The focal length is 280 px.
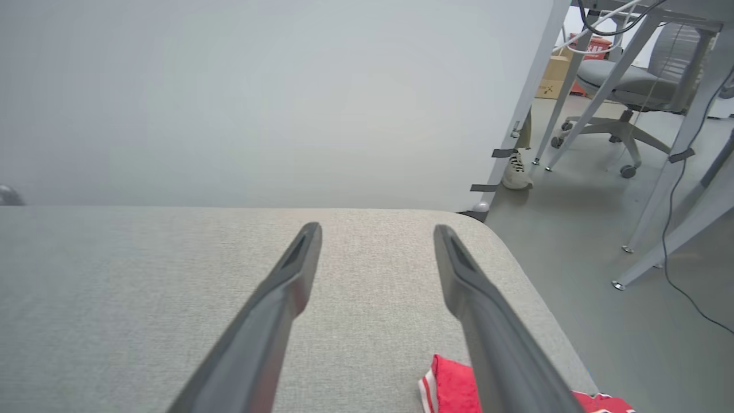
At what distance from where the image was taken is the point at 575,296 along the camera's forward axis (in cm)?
90.2

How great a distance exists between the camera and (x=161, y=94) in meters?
0.521

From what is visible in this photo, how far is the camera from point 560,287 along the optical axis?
929 mm

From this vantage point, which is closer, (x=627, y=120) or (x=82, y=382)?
(x=82, y=382)

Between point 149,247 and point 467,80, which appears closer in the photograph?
point 149,247

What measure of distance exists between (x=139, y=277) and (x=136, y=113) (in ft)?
1.331

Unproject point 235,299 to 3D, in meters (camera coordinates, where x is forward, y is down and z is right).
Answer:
(0.296, 0.099, -0.138)

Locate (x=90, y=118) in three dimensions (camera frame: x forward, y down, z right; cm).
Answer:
(54.4, -17.7, -55.6)

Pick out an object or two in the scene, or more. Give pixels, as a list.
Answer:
- office chair (624, 86)

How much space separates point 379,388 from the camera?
9.43 inches

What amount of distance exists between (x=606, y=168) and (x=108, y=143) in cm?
213.4

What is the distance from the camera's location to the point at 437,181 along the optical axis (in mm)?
660

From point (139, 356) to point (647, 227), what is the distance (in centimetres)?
139.8

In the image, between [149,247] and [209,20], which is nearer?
[149,247]

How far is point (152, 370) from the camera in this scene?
0.233 metres

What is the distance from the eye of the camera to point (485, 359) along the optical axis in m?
0.065

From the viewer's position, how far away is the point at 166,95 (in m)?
0.522

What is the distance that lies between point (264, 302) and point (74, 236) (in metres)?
0.462
